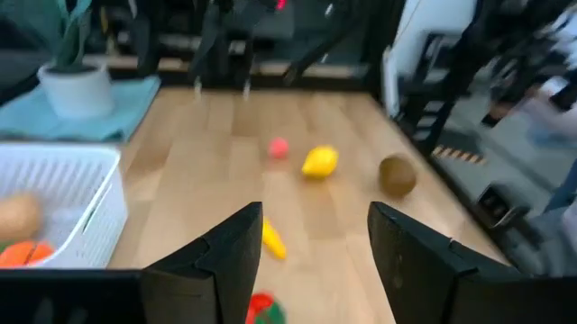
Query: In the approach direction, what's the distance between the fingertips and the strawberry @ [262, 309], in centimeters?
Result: 7.6 cm
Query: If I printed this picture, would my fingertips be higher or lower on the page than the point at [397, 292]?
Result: higher
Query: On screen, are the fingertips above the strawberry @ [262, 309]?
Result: yes
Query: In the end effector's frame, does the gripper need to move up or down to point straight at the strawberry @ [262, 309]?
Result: down
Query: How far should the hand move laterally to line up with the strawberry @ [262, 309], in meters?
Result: left: 0.032 m
